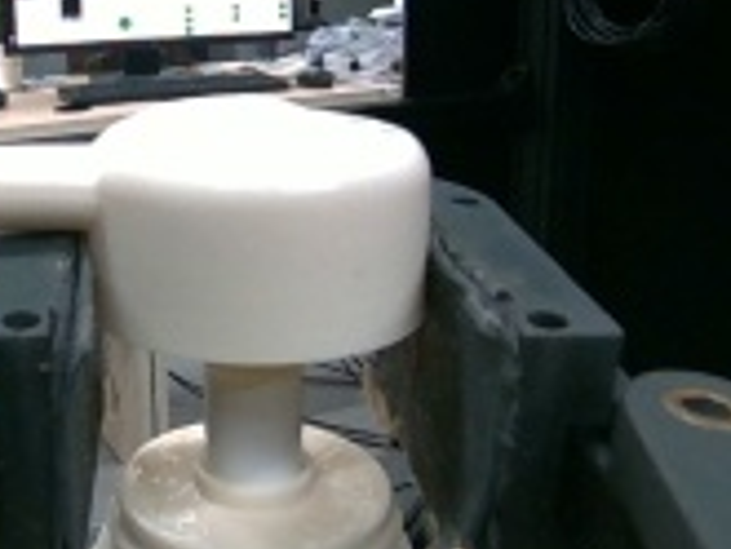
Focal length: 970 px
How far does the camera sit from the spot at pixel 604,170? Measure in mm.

1460 millimetres or so.

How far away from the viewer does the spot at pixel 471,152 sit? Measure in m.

The depth is 1.454 metres.

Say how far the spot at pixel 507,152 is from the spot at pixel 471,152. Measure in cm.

Best guess: 5.8 centimetres.

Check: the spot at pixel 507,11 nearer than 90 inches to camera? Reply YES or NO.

YES

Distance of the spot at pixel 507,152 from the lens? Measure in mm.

The camera is 1478 millimetres from the spot at pixel 507,152.

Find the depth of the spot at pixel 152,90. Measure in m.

Estimated at 1.741 metres.

